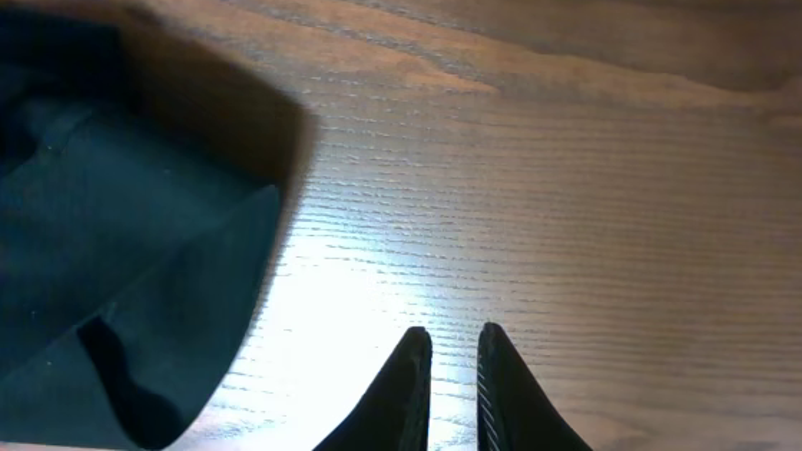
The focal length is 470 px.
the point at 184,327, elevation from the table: 2.3 cm
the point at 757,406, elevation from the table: 0.0 cm
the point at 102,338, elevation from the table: 2.5 cm
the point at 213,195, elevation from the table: 4.2 cm
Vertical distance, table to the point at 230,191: 4.0 cm
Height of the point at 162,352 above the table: 2.4 cm
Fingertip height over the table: 13.5 cm
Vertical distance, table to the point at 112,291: 3.1 cm
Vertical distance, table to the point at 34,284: 3.1 cm
